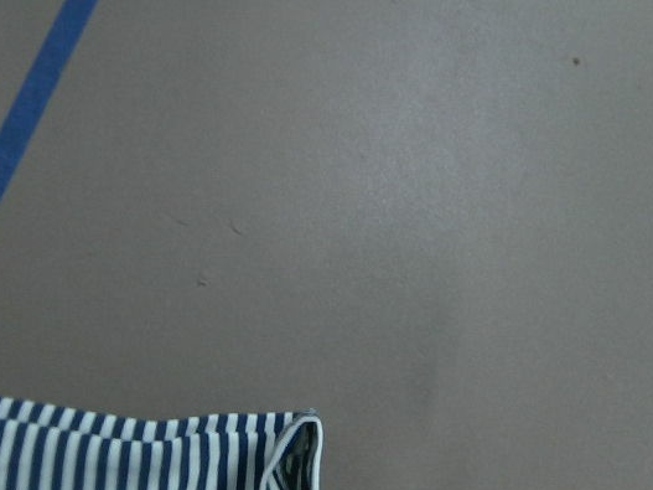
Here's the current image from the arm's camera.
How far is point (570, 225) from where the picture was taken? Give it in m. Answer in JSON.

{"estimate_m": 0.231}

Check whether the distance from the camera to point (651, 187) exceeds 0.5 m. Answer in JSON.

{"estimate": false}

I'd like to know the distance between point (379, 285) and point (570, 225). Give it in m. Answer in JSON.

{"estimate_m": 0.084}

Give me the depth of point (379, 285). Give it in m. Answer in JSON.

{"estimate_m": 0.209}

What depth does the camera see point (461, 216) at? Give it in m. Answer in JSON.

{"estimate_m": 0.221}

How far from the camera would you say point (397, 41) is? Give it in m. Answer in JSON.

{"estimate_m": 0.229}

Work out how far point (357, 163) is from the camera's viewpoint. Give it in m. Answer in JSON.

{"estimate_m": 0.215}

